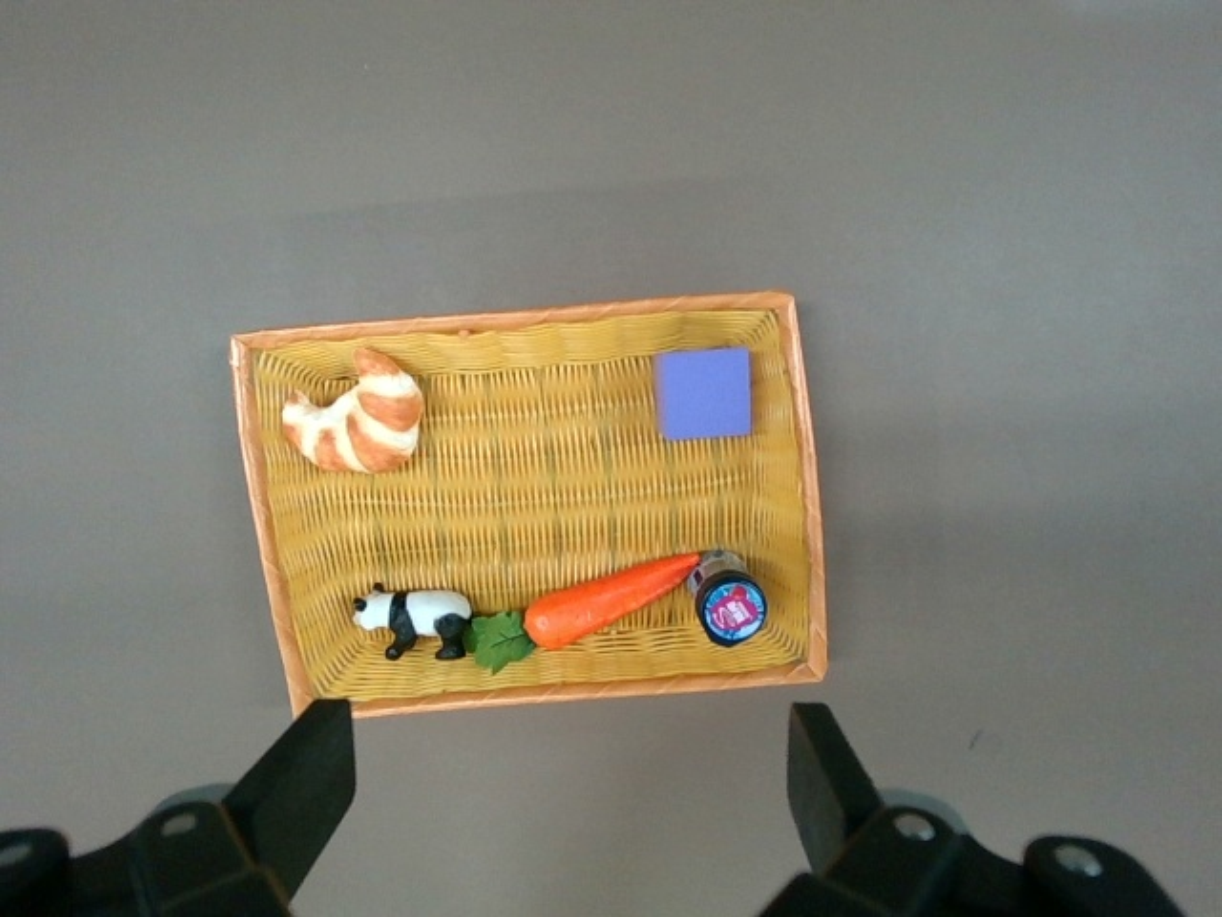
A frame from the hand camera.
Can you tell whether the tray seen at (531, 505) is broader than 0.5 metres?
no

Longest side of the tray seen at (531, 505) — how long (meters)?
0.399

